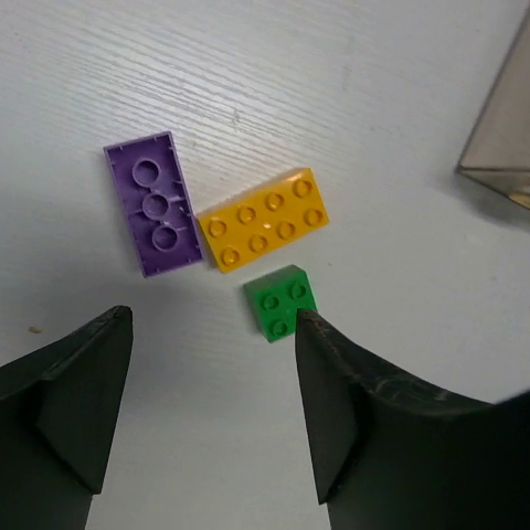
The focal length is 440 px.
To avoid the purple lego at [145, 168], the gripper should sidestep right.
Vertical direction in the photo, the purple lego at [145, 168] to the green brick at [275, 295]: down.
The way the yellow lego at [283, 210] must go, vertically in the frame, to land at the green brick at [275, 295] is down.
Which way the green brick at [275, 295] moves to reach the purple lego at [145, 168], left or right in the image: left.
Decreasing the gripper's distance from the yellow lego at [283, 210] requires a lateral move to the right.
